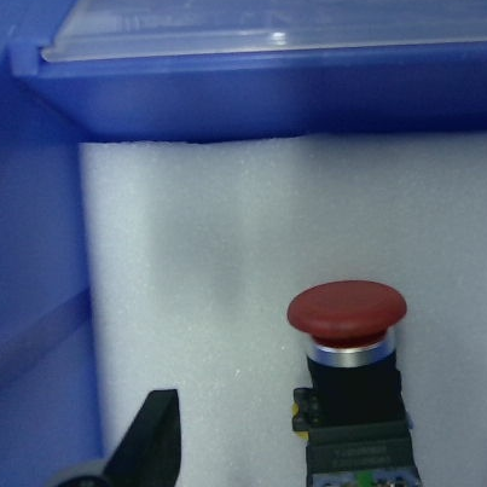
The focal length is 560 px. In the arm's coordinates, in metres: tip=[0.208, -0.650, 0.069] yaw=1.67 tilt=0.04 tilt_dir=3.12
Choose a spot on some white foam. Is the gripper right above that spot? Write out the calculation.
White foam: pixel (208, 233)
Going straight down, the gripper lands at: (353, 382)
Gap right in the picture ≈ -0.049 m
Gap up in the picture ≈ 0.043 m
Picture right, in the arm's axes = (cos(yaw), sin(yaw)) = (cos(1.67), sin(1.67)) = (-0.099, 0.995)
Picture up, in the arm's axes = (-sin(yaw), cos(yaw)) = (-0.995, -0.099)
Move = gap right × picture right + gap up × picture up = -0.049 × (-0.099, 0.995) + 0.043 × (-0.995, -0.099) = (-0.038, -0.053) m
Target = tip + move = (0.208, -0.650) + (-0.038, -0.053) = (0.170, -0.703) m
Length of the move = √((-0.038)² + (-0.053)²) = 0.065 m
Lined up (within 0.02 m)? 0.065 ≥ 0.02, so no
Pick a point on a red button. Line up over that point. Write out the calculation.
Red button: pixel (346, 314)
Going straight down, the gripper lands at: (353, 382)
Gap right in the picture ≈ -0.002 m
Gap up in the picture ≈ 0.022 m
Picture right, in the arm's axes = (cos(yaw), sin(yaw)) = (cos(1.67), sin(1.67)) = (-0.099, 0.995)
Picture up, in the arm's axes = (-sin(yaw), cos(yaw)) = (-0.995, -0.099)
Move = gap right × picture right + gap up × picture up = -0.002 × (-0.099, 0.995) + 0.022 × (-0.995, -0.099) = (-0.022, -0.004) m
Target = tip + move = (0.208, -0.650) + (-0.022, -0.004) = (0.186, -0.654) m
Length of the move = √((-0.022)² + (-0.004)²) = 0.022 m
Lined up before the move (within 0.02 m)? 0.022 ≥ 0.02, so no
